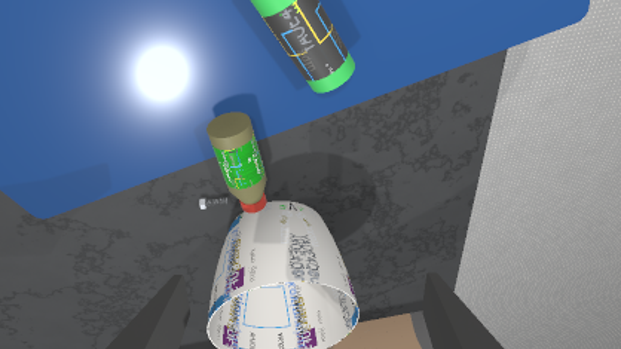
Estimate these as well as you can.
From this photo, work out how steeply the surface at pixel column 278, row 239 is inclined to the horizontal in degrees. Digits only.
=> 83
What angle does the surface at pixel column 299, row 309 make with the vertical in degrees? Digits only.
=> 7
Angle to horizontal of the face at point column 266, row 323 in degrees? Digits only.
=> 84
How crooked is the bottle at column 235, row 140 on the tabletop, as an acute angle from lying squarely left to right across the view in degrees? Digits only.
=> 82
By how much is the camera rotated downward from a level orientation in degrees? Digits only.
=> 48
